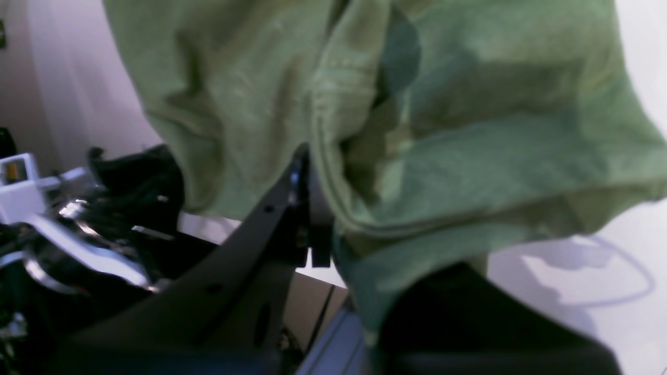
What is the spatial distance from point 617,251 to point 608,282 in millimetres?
20

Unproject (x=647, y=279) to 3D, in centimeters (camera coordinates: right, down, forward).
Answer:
(15.6, 4.6, 13.9)

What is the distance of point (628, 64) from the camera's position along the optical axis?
0.106 metres

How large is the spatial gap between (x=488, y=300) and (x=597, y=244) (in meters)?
0.137

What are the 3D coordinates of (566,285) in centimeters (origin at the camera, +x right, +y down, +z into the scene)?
(13.1, 5.5, 15.9)

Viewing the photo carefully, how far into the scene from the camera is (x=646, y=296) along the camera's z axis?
142 mm

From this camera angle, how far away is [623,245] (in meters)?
0.138

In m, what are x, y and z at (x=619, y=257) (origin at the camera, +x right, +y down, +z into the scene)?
(0.143, 0.035, 0.141)

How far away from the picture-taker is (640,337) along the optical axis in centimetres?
15.1

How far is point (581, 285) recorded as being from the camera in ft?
0.508

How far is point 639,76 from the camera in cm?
10.7

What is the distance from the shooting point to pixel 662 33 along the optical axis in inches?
4.07

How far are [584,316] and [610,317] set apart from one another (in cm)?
1.1

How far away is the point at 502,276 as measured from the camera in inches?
6.90

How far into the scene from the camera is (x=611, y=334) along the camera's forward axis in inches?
6.21
